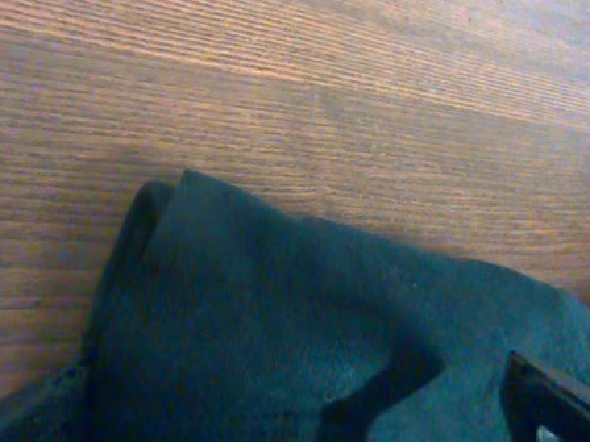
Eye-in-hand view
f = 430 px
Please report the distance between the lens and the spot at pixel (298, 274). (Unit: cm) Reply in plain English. The spot at pixel (298, 274) sits about 12.3 centimetres away.
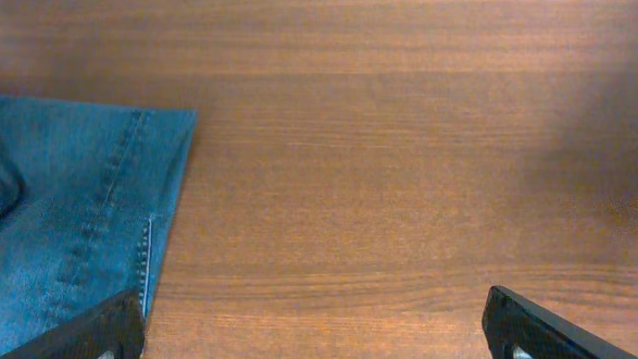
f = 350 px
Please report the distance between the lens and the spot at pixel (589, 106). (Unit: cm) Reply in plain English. The spot at pixel (589, 106) sits about 40.9 centimetres away.
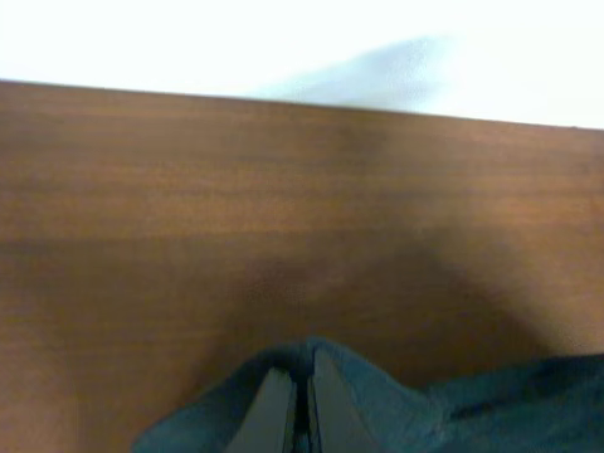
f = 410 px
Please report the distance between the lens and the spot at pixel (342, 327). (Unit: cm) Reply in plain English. The spot at pixel (342, 327) sits about 35.6 centimetres away.
